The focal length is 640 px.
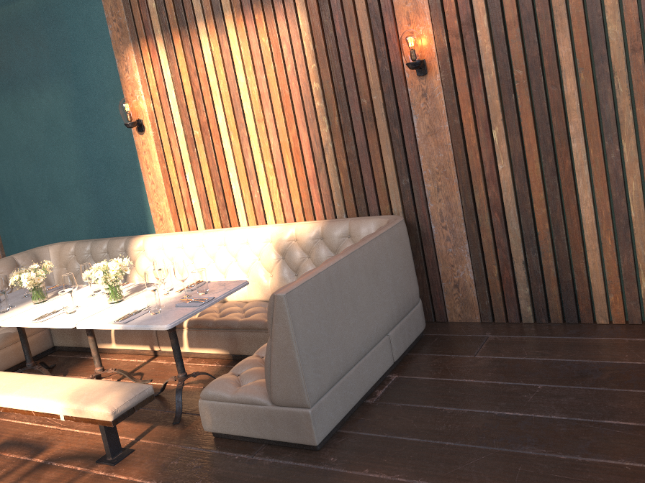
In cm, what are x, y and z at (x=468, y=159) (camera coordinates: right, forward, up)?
(99, 427, 55)

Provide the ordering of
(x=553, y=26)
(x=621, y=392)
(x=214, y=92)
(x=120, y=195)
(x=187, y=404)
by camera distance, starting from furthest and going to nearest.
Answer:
(x=120, y=195) → (x=214, y=92) → (x=187, y=404) → (x=553, y=26) → (x=621, y=392)

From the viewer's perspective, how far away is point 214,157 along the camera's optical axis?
5384 millimetres

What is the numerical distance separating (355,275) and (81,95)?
379cm

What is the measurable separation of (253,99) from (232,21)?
2.06 feet

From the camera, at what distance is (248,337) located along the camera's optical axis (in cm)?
465

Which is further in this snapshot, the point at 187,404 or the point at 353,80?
the point at 353,80

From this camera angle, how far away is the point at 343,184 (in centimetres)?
482

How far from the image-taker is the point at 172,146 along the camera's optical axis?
5.59m

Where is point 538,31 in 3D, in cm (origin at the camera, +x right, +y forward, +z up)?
(135, 387, 131)

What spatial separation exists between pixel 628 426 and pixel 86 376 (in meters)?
3.88

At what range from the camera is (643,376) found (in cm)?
340

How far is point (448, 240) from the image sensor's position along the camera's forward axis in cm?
452

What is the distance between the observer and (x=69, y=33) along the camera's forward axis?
594 cm

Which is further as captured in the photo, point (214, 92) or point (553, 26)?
point (214, 92)

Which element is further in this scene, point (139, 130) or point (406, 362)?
point (139, 130)

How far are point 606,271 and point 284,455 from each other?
2.28 m

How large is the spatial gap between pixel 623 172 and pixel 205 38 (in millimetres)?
3306

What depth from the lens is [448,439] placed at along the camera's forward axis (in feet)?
10.5

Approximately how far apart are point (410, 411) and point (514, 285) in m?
1.33

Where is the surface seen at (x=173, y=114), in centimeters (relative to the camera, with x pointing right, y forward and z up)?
(-129, 548, 110)

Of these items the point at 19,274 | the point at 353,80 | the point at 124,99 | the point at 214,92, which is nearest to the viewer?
the point at 353,80

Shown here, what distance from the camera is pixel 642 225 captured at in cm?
384
